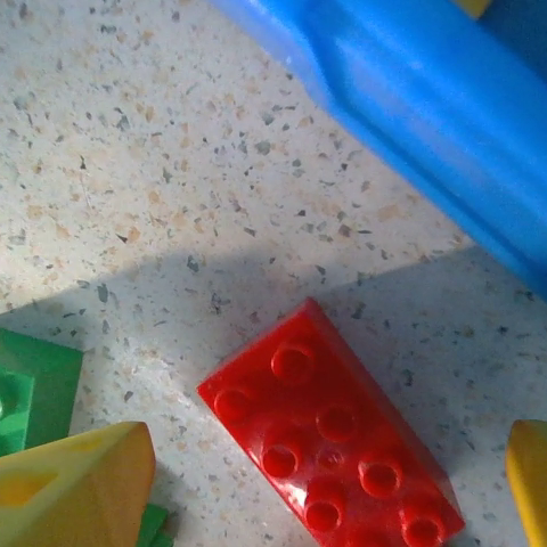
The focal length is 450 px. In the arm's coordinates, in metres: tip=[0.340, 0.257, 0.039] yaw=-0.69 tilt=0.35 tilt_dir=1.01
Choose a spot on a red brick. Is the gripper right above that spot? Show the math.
Red brick: at (332, 451)
Going straight down, the gripper lands at: (329, 430)
Offset right in the image ≈ 0.000 m
Offset up in the image ≈ -0.005 m
Image right, in the arm's axes = (cos(yaw), sin(yaw)) = (cos(-0.69), sin(-0.69)) = (0.771, -0.637)
Image up, in the arm's axes = (-sin(yaw), cos(yaw)) = (0.637, 0.771)
Move = offset right · image right + offset up · image up = 0.000 · (0.771, -0.637) + (-0.005) · (0.637, 0.771) = (-0.003, -0.004) m
Target = tip + move = (0.340, 0.257) + (-0.003, -0.004) = (0.337, 0.253) m
Length of the move = √((-0.003)² + (-0.004)²) = 0.005 m
Lined up (within 0.02 m)? 0.005 < 0.02, so yes
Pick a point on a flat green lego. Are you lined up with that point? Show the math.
Flat green lego: at (1, 393)
Going straight down, the gripper lands at: (329, 430)
Offset right in the image ≈ -0.076 m
Offset up in the image ≈ 0.007 m
Image right, in the arm's axes = (cos(yaw), sin(yaw)) = (cos(-0.69), sin(-0.69)) = (0.771, -0.637)
Image up, in the arm's axes = (-sin(yaw), cos(yaw)) = (0.637, 0.771)
Move = offset right · image right + offset up · image up = -0.076 · (0.771, -0.637) + 0.007 · (0.637, 0.771) = (-0.054, 0.054) m
Target = tip + move = (0.340, 0.257) + (-0.054, 0.054) = (0.286, 0.311) m
Length of the move = √((-0.054)² + 0.054²) = 0.076 m
Lined up (within 0.02 m)? 0.076 ≥ 0.02, so no
